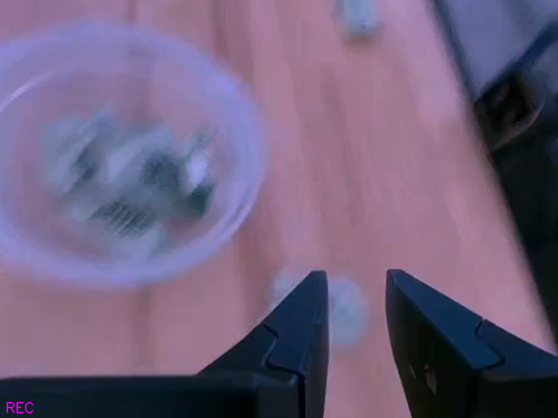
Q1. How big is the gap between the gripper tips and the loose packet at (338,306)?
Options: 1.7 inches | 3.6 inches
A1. 3.6 inches

